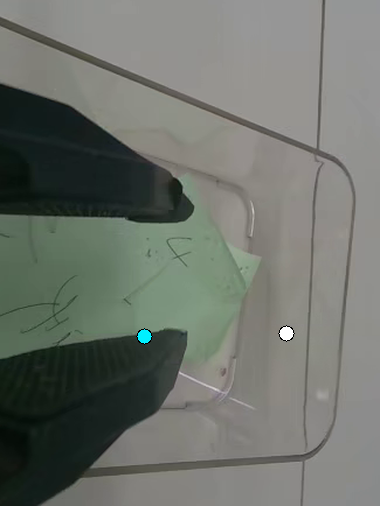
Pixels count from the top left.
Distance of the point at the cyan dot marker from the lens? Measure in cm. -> 10.0
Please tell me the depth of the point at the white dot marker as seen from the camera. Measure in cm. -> 23.0
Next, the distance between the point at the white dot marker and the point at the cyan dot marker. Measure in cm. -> 14.4
